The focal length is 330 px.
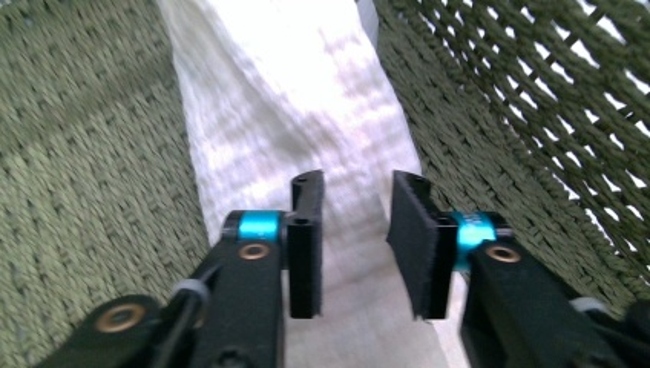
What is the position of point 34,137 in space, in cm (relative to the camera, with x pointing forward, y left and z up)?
(15.2, 13.4, 2.2)

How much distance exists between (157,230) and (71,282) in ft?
0.131

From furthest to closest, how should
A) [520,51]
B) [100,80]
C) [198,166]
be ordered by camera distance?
[100,80]
[198,166]
[520,51]

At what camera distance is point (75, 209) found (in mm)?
144

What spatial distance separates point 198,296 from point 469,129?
132mm

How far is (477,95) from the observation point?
5.98 inches

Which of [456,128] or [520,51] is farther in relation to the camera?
[456,128]

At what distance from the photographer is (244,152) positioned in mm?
126

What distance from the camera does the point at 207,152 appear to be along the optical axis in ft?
0.465

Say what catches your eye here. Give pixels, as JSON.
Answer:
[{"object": "white cloth", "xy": [307, 115]}]

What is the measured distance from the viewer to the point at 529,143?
142 mm

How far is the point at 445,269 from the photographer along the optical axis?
0.076 meters

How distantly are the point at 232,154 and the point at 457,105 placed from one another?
0.336 ft

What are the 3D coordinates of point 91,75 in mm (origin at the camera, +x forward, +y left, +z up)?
(161, 114, 53)

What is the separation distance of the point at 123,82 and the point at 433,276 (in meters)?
0.166

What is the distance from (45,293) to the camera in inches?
5.32

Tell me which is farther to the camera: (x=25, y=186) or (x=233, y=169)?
(x=25, y=186)

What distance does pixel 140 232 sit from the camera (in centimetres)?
14.1
